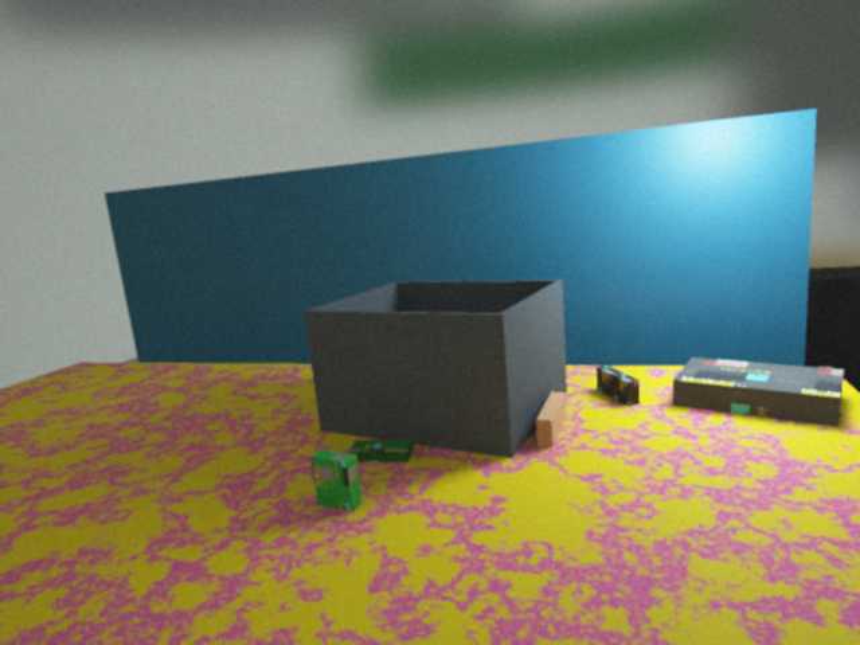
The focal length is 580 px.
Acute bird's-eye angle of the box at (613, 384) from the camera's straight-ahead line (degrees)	15
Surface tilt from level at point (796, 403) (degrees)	90
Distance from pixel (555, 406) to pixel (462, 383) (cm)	16.6
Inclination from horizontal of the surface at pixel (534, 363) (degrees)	90
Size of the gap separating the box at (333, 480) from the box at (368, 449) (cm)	10.4
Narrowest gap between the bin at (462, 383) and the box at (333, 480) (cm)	18.4
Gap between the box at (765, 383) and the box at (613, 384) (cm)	5.2
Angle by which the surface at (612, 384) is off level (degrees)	90
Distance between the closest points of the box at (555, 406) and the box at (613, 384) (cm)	11.4
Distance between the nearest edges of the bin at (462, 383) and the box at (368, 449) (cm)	1.9
